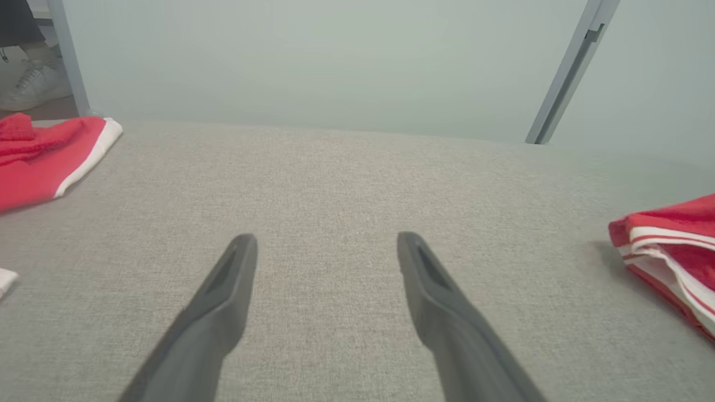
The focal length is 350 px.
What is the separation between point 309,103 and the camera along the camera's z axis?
0.751 meters

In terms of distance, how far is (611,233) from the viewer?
0.972ft

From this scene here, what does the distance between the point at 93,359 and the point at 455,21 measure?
2.468 feet

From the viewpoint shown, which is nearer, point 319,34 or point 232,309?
point 232,309

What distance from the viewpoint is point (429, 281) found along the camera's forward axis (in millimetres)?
86

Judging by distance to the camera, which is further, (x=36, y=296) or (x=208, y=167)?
(x=208, y=167)

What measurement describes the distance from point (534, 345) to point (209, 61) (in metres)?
0.703

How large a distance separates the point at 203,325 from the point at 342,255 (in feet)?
0.619

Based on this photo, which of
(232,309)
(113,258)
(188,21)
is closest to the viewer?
(232,309)

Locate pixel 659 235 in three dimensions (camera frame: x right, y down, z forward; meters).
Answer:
(0.217, 0.025, 0.260)

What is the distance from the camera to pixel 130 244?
0.767 ft

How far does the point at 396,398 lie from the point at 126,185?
0.881 feet

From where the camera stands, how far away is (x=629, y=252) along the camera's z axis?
0.278 m

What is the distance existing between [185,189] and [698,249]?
39.8 cm

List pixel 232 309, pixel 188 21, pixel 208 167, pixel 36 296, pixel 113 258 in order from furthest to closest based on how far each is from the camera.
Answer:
1. pixel 188 21
2. pixel 208 167
3. pixel 113 258
4. pixel 36 296
5. pixel 232 309

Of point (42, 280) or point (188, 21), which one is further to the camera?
point (188, 21)

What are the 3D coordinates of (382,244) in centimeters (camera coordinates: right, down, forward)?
(1.8, 3.3, 26.9)

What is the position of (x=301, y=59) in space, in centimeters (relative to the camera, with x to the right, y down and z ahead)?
(-11.1, -27.6, 69.7)

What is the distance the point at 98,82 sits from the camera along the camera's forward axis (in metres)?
0.671

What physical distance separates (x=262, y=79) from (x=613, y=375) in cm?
69.7

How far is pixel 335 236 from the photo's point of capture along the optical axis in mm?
269

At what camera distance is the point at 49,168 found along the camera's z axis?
279 mm

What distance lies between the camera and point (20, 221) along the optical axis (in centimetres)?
23.8
